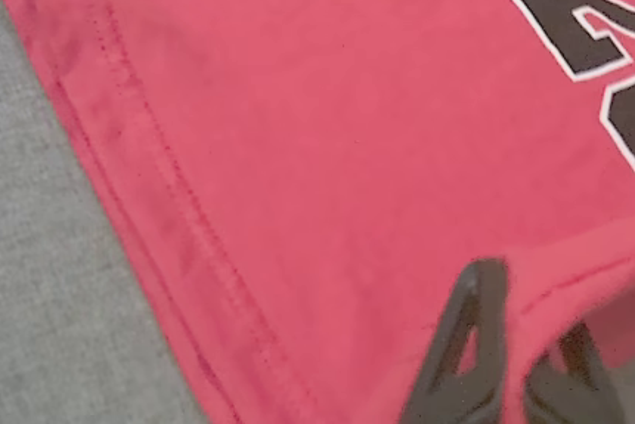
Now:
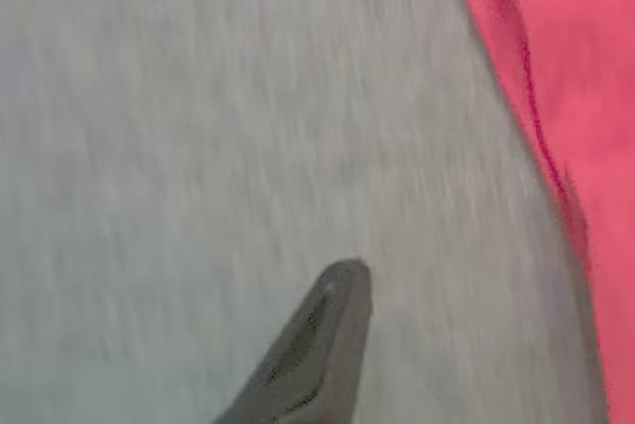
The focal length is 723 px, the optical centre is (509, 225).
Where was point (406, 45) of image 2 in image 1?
[19, 416]
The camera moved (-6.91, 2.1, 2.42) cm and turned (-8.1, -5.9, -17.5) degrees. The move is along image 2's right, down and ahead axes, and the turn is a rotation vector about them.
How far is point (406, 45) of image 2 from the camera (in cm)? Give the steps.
Same point in image 1: (19, 416)
Lens distortion: too large to triangulate
Estimated depth ≈ 13.0 cm
